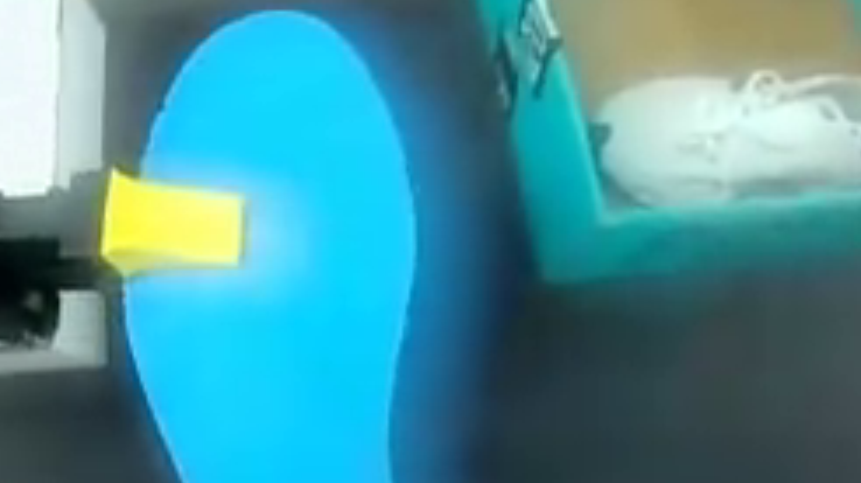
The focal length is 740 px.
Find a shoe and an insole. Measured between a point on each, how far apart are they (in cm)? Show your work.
Shoe: pixel (680, 138), depth ≈ 46.3 cm
Insole: pixel (260, 358), depth ≈ 20.8 cm
Gap in the image plane ≈ 28.8 cm
Depth gap = 46.3 - 20.8 = 25.5 cm
Distance = sqrt(gap in the image plane^2 + depth gap^2) = sqrt(28.8^2 + 25.5^2) = 38.5 cm
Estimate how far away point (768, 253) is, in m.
0.506
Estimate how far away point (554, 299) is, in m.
0.529
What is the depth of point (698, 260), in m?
0.497
